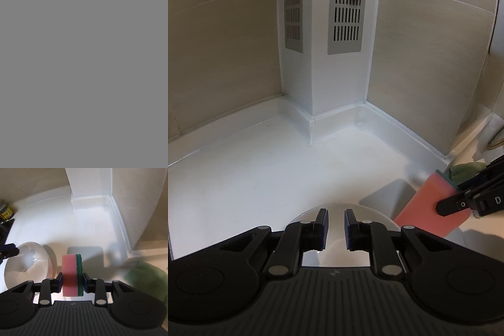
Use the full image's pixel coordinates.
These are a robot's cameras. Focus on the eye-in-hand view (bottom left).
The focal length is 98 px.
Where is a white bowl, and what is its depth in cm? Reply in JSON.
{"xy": [28, 263], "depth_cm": 30.3}
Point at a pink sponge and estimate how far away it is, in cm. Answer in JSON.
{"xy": [69, 271], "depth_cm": 13.8}
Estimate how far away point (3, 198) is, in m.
0.45
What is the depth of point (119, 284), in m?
0.08
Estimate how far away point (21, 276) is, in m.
0.29
